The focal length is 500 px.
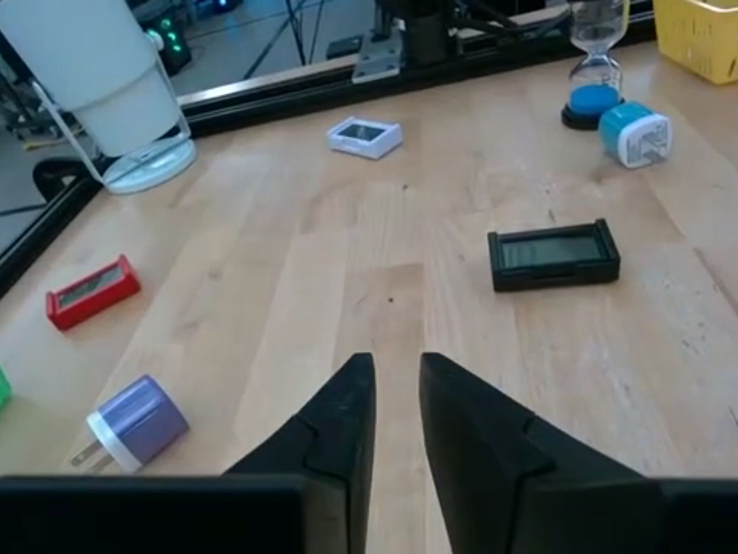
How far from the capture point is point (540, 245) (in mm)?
273

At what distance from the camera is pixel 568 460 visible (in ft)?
0.20

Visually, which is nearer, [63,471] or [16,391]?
[63,471]

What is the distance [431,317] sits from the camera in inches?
10.51

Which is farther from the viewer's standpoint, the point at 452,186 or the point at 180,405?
the point at 452,186

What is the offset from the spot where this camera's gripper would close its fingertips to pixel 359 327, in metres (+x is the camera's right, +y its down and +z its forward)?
(-0.011, 0.007, 0.165)

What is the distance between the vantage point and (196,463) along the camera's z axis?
230 millimetres

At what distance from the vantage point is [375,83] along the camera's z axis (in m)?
0.51

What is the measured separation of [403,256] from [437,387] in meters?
0.23

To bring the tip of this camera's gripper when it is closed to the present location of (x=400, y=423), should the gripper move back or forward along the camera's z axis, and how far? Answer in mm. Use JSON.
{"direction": "forward", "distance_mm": 113}

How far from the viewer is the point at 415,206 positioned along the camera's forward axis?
35.1cm

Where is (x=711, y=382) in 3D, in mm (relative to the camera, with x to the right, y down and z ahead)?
(138, 42, 205)

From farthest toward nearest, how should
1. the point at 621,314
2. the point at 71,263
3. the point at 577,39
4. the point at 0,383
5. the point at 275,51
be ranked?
the point at 275,51, the point at 71,263, the point at 577,39, the point at 0,383, the point at 621,314

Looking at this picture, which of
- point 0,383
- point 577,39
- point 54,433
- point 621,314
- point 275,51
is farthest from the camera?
point 275,51

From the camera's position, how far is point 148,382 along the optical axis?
0.770ft

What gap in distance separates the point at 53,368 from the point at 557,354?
300 mm

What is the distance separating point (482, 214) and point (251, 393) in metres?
0.18

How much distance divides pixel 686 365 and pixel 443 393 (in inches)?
6.92

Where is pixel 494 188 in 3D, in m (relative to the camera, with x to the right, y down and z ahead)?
(0.086, -0.061, 0.347)

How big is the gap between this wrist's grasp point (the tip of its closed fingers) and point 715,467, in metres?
0.15

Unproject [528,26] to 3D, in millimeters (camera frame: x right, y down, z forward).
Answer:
(161, -254, 513)

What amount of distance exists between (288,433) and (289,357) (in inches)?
8.02

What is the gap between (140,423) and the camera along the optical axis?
0.729 ft

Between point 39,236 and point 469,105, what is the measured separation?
1.339 ft

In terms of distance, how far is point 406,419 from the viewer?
224 mm

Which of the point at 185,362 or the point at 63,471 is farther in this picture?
the point at 185,362

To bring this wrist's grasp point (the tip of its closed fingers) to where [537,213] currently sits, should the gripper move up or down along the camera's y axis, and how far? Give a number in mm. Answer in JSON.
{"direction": "up", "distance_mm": 60}
